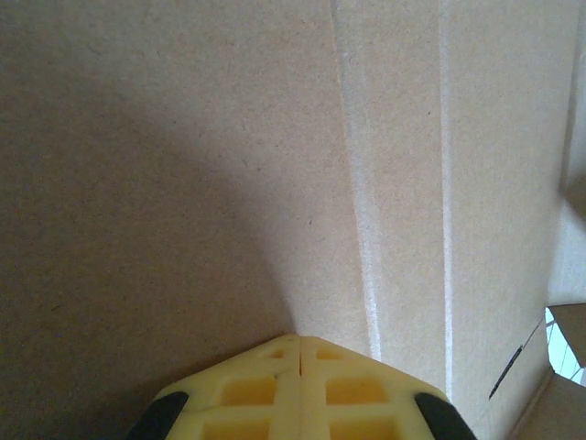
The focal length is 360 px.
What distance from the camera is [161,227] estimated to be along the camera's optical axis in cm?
6.7

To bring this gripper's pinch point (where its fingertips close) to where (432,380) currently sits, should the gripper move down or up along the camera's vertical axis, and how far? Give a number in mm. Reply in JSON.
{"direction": "down", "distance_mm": 37}

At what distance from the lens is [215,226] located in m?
0.074

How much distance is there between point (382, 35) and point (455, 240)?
0.090 m

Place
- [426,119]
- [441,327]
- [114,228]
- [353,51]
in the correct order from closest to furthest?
[114,228] → [353,51] → [426,119] → [441,327]

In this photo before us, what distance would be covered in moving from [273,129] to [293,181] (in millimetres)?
13

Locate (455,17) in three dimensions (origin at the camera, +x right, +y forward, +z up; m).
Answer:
(0.055, 0.121, 0.069)

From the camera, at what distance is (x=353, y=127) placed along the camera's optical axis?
97 mm

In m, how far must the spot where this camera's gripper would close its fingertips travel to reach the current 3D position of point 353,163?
0.053

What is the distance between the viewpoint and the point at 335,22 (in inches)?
3.40

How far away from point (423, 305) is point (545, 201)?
0.476ft

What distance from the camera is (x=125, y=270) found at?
6.4 cm

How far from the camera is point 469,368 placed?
0.191 m

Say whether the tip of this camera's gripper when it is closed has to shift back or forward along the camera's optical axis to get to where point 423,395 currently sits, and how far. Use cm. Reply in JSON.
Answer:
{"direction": "back", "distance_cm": 3.0}

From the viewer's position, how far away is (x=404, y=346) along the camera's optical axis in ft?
0.451

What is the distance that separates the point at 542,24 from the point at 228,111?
0.181 meters

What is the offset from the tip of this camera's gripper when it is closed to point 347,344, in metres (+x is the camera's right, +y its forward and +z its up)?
(0.016, 0.019, -0.004)

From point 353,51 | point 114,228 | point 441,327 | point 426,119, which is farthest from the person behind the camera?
point 441,327

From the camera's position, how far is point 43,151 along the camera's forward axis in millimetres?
53

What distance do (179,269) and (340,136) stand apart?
0.171ft

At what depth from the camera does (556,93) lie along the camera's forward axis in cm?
20.3

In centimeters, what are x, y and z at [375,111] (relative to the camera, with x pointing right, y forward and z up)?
(2.4, 10.1, 3.1)

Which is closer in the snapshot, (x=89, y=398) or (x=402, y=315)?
(x=89, y=398)

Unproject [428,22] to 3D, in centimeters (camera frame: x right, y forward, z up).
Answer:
(4.3, 11.1, 6.2)

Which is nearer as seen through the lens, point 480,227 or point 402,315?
point 402,315

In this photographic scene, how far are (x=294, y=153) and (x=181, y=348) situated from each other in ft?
0.161

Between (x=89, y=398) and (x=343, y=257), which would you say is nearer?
(x=89, y=398)
